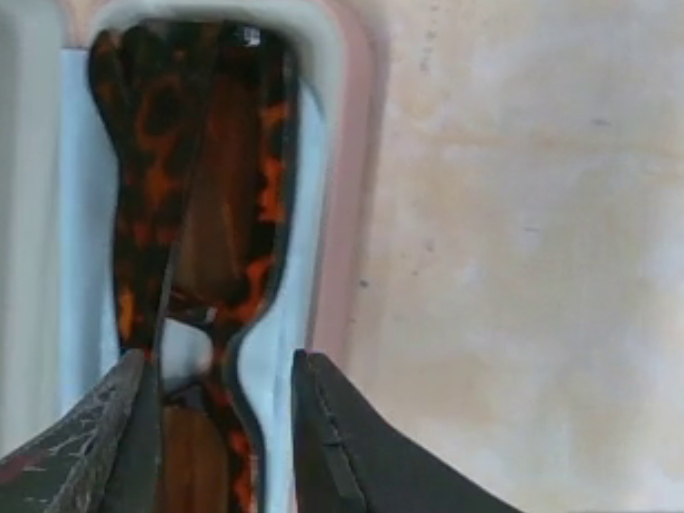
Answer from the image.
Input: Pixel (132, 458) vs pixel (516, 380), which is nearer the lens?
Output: pixel (132, 458)
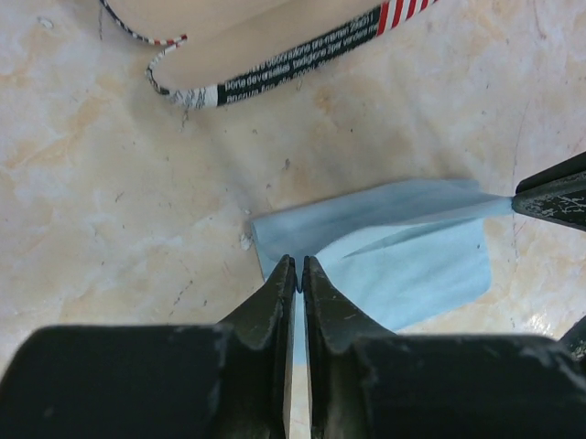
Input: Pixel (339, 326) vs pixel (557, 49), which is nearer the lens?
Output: pixel (339, 326)
